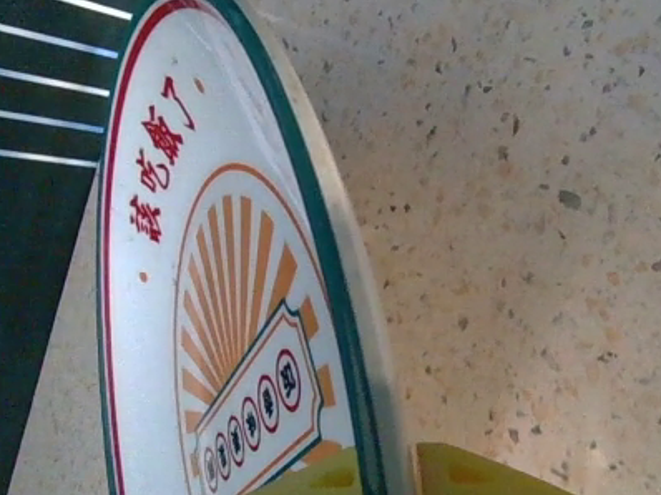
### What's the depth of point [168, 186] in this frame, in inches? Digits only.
7.5

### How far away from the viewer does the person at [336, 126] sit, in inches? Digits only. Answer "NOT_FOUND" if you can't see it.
NOT_FOUND

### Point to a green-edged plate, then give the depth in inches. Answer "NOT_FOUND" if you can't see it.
[216, 333], 6.9 inches

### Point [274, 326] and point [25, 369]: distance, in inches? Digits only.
11.0

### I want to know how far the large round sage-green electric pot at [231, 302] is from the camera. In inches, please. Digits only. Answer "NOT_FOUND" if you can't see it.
NOT_FOUND

